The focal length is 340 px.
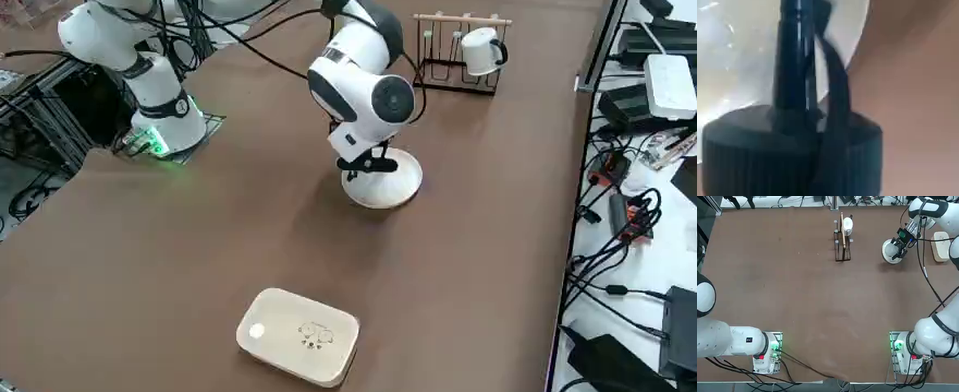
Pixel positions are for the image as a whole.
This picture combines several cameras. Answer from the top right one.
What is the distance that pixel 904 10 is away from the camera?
0.585 ft

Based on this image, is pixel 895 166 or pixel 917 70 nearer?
pixel 917 70

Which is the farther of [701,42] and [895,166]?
[895,166]

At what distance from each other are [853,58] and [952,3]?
60 mm

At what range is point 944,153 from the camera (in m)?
0.31

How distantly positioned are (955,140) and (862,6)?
7.73 inches

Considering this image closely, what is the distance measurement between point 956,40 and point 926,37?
22mm

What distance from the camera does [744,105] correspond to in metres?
0.19

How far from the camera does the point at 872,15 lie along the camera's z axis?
0.575 ft

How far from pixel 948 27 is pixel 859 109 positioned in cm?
7.5

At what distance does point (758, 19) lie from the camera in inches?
6.10

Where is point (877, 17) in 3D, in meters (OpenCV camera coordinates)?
(0.026, -0.042, 0.177)

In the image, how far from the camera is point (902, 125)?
25.7 cm

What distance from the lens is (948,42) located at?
0.672 ft

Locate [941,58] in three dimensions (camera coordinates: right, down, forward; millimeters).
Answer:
(70, -25, 213)

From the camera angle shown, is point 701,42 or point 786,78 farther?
point 701,42

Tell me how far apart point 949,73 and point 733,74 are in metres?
0.14

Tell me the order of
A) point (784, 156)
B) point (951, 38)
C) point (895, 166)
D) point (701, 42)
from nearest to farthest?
point (784, 156) → point (701, 42) → point (951, 38) → point (895, 166)

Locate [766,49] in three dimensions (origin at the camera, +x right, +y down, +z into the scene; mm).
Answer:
(-30, -24, 168)

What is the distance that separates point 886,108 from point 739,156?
0.543ft

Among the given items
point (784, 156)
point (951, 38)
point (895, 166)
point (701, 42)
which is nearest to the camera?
point (784, 156)

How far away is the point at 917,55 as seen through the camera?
8.09 inches

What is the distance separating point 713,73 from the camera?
0.17 m
